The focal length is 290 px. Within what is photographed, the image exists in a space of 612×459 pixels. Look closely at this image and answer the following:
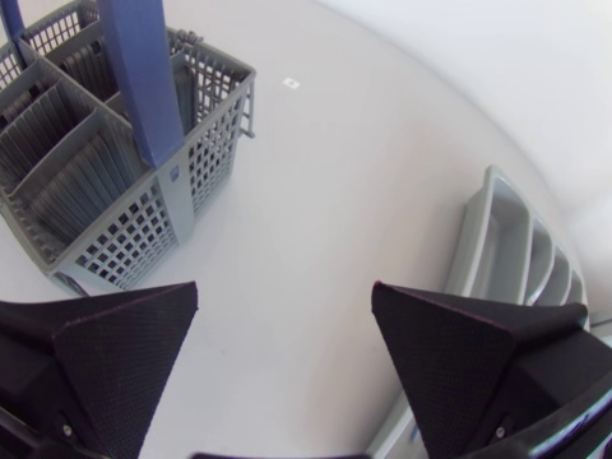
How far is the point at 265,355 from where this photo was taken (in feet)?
0.675

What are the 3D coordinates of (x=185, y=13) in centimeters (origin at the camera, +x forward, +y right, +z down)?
(32.4, -18.0, -33.0)

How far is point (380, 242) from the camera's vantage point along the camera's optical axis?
271 millimetres

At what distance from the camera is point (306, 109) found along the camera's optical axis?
0.307 metres

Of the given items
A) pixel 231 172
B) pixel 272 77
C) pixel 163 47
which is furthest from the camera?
pixel 272 77

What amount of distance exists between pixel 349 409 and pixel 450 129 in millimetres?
393

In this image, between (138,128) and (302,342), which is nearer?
(138,128)

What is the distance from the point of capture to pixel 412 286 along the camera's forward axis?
0.264 meters

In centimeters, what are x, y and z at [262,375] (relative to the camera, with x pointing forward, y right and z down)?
(19.9, -3.2, 11.1)

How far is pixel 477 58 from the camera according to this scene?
38.4cm

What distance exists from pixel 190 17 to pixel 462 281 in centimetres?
48.6

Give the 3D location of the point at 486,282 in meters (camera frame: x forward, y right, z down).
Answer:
(0.292, 0.214, 0.064)

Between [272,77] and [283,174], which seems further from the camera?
[272,77]

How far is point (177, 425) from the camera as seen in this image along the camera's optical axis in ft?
0.541

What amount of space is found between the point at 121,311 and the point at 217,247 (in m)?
0.175

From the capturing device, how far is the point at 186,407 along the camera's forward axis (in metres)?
0.173

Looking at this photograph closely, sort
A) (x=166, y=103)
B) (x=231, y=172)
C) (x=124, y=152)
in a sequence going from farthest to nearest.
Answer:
(x=231, y=172)
(x=124, y=152)
(x=166, y=103)

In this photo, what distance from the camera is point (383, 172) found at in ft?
0.999

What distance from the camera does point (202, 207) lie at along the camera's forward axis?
0.221 meters

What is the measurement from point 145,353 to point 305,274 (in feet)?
0.602

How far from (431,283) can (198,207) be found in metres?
0.230

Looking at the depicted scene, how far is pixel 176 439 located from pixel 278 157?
10.40 inches

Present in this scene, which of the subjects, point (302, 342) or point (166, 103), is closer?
point (166, 103)
